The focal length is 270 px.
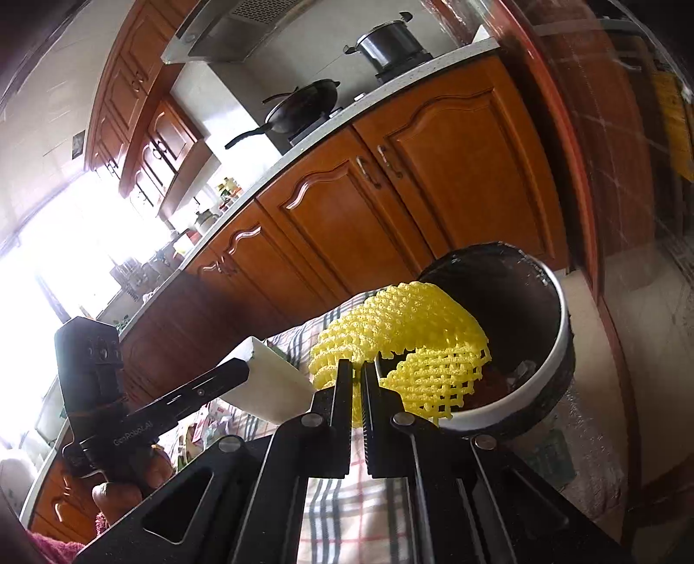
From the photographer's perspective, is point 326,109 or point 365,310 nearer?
point 365,310

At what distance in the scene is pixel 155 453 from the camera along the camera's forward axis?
5.06 inches

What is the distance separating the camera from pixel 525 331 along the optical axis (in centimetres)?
28.3

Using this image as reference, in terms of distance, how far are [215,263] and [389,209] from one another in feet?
3.064

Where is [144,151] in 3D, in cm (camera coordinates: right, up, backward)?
(-133.7, 93.6, -113.1)

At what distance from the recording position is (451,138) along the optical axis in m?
0.569

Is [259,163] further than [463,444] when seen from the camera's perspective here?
Yes

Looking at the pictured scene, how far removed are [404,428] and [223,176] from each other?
182.9cm

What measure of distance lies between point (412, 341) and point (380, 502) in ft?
0.454

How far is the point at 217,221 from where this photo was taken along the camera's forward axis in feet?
3.371

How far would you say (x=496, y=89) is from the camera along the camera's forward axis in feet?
1.409

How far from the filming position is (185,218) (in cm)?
186.3

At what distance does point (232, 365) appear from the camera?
0.170m

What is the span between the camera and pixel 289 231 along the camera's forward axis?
3.106ft

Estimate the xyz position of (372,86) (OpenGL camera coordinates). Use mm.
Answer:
(90, 940, -926)

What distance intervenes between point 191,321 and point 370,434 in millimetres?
1637

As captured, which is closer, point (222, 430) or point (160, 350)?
point (222, 430)

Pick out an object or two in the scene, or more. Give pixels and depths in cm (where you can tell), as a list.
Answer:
- yellow foam fruit net (417, 334)
- block (273, 386)
- bin (560, 334): 15.5 cm
